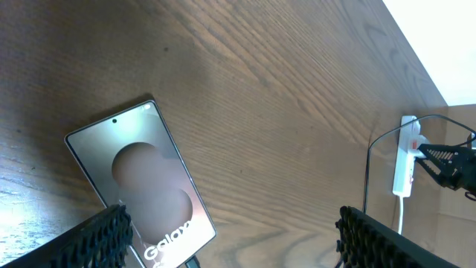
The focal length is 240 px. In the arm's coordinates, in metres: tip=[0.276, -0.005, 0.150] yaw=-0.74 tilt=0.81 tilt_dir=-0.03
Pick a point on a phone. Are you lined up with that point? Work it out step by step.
Phone: pixel (123, 148)
Spot straight below the gripper: (131, 176)
Offset right in the picture: about -0.008 m
Offset up in the picture: about 0.024 m
Picture right, in the arm's axes = (cos(yaw), sin(yaw)) = (cos(-0.74), sin(-0.74)) = (0.738, -0.674)
Picture up, in the arm's axes = (-sin(yaw), cos(yaw)) = (0.674, 0.738)
Move = offset right * picture right + offset up * picture up = -0.008 * (0.738, -0.674) + 0.024 * (0.674, 0.738) = (0.010, 0.023) m
New position = tip + move = (0.276, -0.005) + (0.010, 0.023) = (0.286, 0.018) m
Distance to move = sqrt(0.010^2 + 0.023^2) = 0.025 m
Lined up (within 0.02 m)? 0.025 >= 0.02, so no
